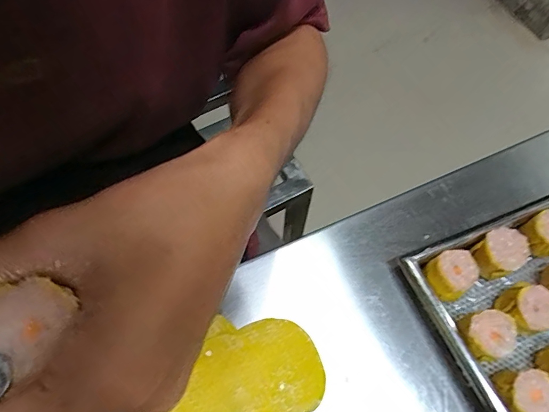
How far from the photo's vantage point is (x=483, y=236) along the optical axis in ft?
1.110

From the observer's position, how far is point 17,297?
14.0 centimetres

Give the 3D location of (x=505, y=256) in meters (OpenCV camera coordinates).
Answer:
(0.185, 0.040, 0.328)

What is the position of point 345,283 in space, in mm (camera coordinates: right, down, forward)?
(61, 67, 352)

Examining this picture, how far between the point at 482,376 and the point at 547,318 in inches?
2.71

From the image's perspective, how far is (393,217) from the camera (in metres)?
0.369

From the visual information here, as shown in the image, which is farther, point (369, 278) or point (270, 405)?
point (369, 278)

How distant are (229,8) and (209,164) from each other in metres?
0.169

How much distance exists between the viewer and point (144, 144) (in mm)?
378

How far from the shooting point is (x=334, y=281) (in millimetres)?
354

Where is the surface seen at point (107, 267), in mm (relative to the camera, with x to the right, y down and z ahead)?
(-59, 22, 144)

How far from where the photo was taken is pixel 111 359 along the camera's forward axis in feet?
0.408

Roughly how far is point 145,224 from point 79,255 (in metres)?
0.025

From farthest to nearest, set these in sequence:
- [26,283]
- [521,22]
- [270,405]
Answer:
[521,22] > [270,405] > [26,283]

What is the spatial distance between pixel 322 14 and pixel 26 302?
0.319 m

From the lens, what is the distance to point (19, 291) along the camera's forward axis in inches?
5.53

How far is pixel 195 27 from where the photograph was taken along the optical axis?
288 mm

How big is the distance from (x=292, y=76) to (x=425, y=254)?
0.579 ft

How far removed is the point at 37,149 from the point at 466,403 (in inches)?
15.00

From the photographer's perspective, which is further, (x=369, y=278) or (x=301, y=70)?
(x=369, y=278)

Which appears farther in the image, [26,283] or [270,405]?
[270,405]

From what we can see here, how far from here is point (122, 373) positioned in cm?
12.3

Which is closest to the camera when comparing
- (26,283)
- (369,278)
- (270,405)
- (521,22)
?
(26,283)
